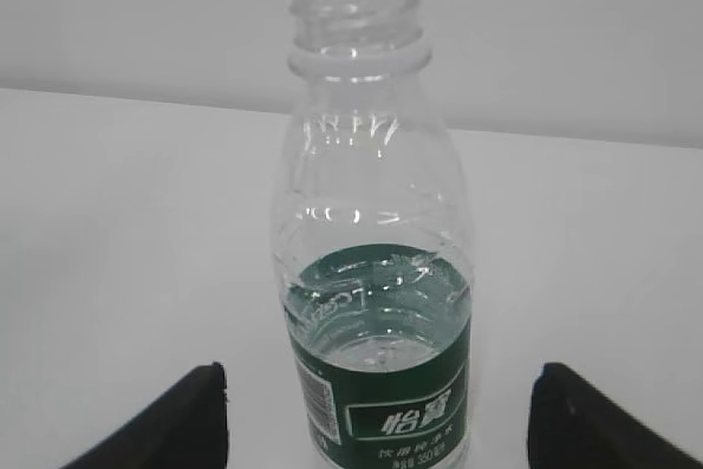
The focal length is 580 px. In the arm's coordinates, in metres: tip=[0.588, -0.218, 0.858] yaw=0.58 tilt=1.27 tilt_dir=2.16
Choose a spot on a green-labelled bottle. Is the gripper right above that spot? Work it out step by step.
Green-labelled bottle: pixel (381, 403)
Going straight down, the gripper lands: below the image
Gap right in the image ≈ 0.002 m
Gap up in the image ≈ 0.027 m
Image right, in the arm's axes = (cos(yaw), sin(yaw)) = (cos(0.58), sin(0.58)) = (0.836, 0.548)
Image up, in the arm's axes = (-sin(yaw), cos(yaw)) = (-0.548, 0.836)
Move = gap right × image right + gap up × image up = 0.002 × (0.836, 0.548) + 0.027 × (-0.548, 0.836) = (-0.013, 0.024) m
Target = tip + move = (0.588, -0.218) + (-0.013, 0.024) = (0.575, -0.194) m
Length of the move = √((-0.013)² + 0.024²) = 0.027 m
Lined up (within 0.02 m)? 0.027 ≥ 0.02, so no
